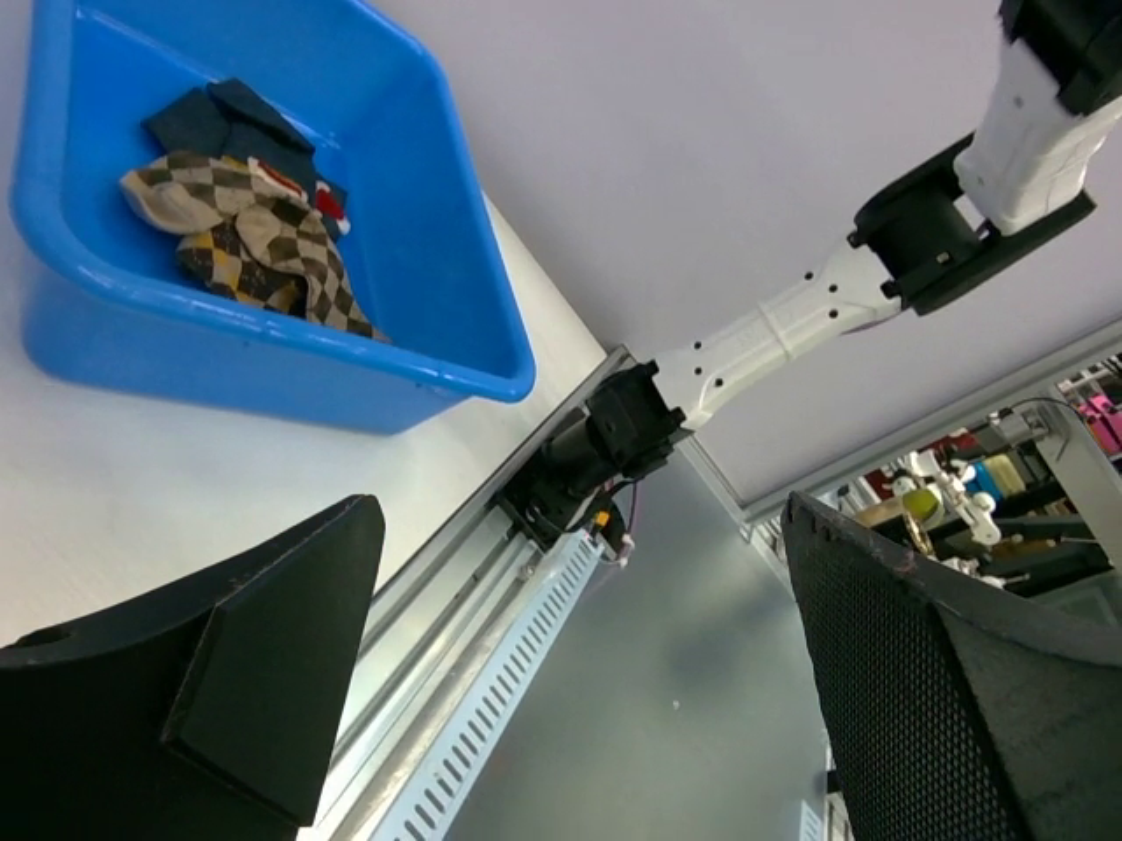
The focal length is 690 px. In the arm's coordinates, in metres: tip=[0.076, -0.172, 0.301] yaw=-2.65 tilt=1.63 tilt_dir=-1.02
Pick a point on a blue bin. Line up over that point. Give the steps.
Blue bin: pixel (114, 319)
Spot straight below the gripper: (108, 797)
Error right in the picture ≈ -0.106 m
Error up in the picture ≈ 0.167 m
Picture right, in the arm's axes = (cos(yaw), sin(yaw)) = (cos(-2.65), sin(-2.65)) = (-0.882, -0.472)
Picture up, in the arm's axes = (-sin(yaw), cos(yaw)) = (0.472, -0.882)
Move = error right × picture right + error up × picture up = -0.106 × (-0.882, -0.472) + 0.167 × (0.472, -0.882) = (0.172, -0.097) m
New position = tip + move = (0.076, -0.172) + (0.172, -0.097) = (0.248, -0.269) m
Distance to move = √(0.172² + (-0.097)²) = 0.197 m
Lined up to begin with (within 0.02 m)? 0.197 ≥ 0.02, so no
